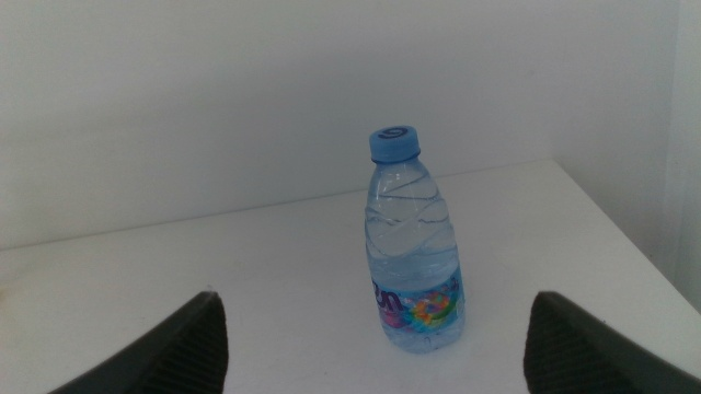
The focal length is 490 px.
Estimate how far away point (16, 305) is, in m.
0.547
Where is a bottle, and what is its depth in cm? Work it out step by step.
Location: (410, 239)
Edge pixels: (366, 248), (452, 231)
Size in pixels = sqrt((452 - 366)**2 + (248 - 231)**2) = 88 px
Physical size ~ 6.1 cm
Depth = focal length * physical size / size in pixels = 490 * 6.1 / 88 = 34.0 cm
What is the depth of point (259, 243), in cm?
57.6
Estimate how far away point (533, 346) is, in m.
0.113
